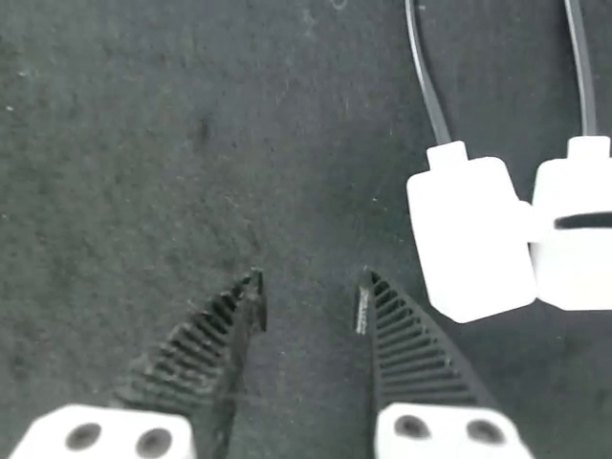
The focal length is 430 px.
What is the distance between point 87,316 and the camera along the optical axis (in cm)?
15.4

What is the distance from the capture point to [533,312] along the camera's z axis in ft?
0.521

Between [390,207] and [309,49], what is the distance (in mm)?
60

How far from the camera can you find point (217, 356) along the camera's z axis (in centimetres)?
9.7

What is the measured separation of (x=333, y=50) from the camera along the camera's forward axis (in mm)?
142

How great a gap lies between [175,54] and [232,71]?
0.061 feet

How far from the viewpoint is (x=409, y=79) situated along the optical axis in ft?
0.476

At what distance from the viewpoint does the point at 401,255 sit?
6.07 inches

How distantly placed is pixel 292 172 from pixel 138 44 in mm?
63

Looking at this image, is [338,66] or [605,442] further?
[605,442]

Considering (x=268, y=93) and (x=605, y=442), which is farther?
(x=605, y=442)

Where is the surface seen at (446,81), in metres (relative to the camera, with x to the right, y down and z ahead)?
(0.049, -0.047, 0.146)

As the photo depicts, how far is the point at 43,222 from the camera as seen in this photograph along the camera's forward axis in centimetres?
14.8

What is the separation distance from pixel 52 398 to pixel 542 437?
185 mm

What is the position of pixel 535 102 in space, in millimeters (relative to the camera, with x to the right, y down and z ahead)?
(80, -41, 148)

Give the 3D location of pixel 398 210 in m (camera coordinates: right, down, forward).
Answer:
(0.034, -0.004, 0.152)

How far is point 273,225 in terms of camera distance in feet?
0.494

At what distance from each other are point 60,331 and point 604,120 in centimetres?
20.5

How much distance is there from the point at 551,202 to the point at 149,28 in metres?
0.141

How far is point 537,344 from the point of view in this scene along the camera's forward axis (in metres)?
0.161
